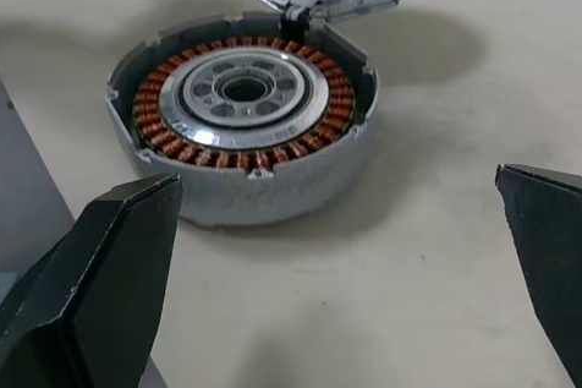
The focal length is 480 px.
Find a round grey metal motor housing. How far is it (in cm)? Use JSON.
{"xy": [231, 195], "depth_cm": 13.7}
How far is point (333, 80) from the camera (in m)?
0.173
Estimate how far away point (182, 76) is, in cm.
17.2
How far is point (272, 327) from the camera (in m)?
0.129
